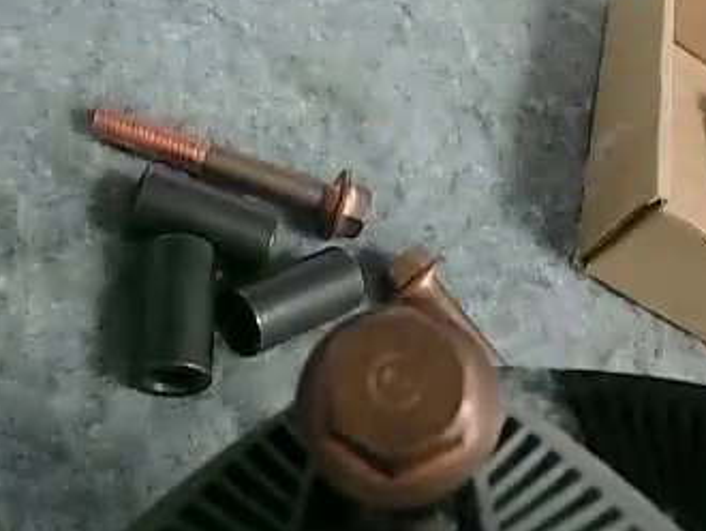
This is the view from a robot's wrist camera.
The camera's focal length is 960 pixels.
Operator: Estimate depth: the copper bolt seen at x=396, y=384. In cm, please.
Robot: roughly 10.2 centimetres
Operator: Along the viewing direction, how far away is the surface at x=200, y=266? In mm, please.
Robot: roughly 215 millimetres
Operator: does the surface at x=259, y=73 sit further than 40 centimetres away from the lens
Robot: nope
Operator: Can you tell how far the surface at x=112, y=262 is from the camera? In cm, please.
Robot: roughly 21.8 centimetres
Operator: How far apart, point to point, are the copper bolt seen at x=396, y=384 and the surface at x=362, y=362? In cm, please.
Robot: roughly 0.5 centimetres
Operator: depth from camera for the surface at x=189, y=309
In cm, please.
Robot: roughly 21.2 centimetres
